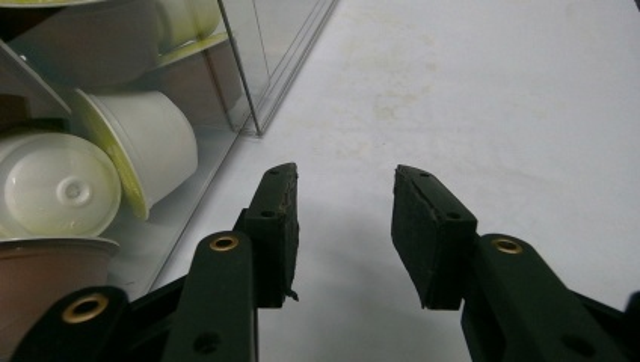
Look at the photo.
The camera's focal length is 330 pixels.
What depth does the camera see the point at (553,168) at, in meters? Number only. Answer: 0.146
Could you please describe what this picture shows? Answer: The picture shows a black gripper over a pale, lightly stained surface, next to a clear box holding white and brown cup-shaped capsules.
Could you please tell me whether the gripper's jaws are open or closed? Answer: The gripper's jaws are open, with nothing held between them.
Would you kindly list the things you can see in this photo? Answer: I can see a black two-jaw gripper, a clear box, several white and brown cup-shaped capsules, and a pale surface.
Camera distance of the capsules at (142,144), in meters? Number only. Answer: 0.112
